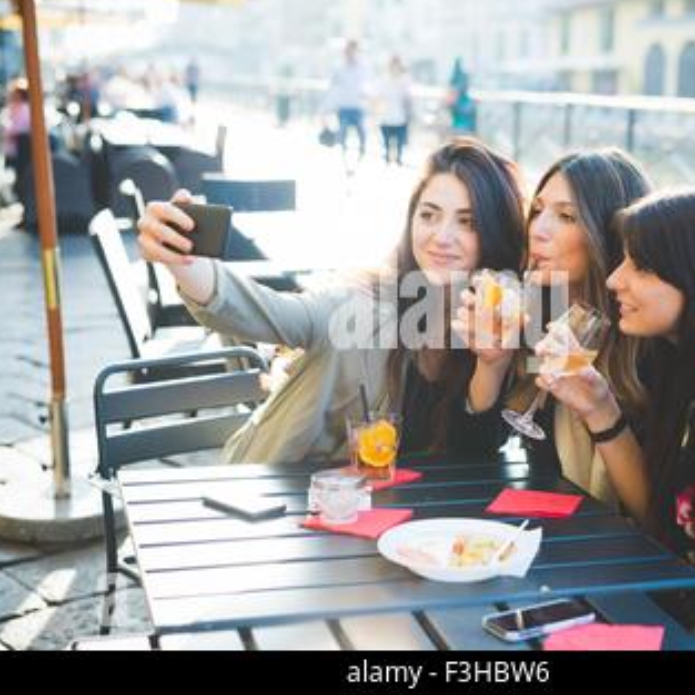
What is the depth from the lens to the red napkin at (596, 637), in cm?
154.5
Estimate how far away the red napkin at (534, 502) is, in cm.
205.9
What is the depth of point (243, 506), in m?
1.995
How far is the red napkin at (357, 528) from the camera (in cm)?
192.8
